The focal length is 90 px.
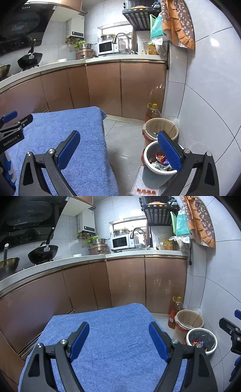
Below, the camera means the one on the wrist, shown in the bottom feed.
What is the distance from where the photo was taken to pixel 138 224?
4.090ft

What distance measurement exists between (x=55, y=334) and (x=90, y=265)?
0.669 metres

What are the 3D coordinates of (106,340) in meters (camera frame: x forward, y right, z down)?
(0.316, -0.045, 0.158)

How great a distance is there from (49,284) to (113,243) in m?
1.316

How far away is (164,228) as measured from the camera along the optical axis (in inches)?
38.96

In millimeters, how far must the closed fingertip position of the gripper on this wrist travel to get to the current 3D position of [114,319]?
308

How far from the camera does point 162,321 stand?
991 mm

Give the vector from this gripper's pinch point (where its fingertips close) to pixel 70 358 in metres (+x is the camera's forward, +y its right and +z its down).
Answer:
(-0.075, -0.039, 0.015)

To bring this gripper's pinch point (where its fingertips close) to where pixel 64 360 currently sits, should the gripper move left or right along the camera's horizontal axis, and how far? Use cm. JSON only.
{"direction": "left", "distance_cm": 4.1}

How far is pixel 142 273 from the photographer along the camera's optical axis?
36.59 inches

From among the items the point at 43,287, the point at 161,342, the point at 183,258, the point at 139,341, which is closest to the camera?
the point at 161,342

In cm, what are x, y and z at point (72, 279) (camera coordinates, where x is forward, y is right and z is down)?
(62.8, -35.3, -13.7)

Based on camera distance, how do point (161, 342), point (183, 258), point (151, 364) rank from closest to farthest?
1. point (161, 342)
2. point (151, 364)
3. point (183, 258)

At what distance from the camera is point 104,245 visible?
1.282 meters

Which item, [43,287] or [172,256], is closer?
[43,287]

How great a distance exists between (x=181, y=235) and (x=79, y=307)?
1.009 metres

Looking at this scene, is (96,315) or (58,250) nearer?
(96,315)

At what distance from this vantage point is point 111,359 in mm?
238

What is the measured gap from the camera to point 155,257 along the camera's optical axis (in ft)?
2.647

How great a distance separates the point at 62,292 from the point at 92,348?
46.0cm

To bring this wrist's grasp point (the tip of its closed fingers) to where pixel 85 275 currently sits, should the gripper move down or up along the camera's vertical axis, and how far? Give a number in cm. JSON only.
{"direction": "up", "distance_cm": 23.0}

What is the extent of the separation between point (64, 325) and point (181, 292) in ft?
3.462

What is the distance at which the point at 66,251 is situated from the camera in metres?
1.028

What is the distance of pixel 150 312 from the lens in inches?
42.39

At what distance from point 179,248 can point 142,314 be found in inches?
42.81

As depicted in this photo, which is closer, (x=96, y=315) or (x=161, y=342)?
(x=161, y=342)

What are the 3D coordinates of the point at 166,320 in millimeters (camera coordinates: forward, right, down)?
(991, 578, 280)
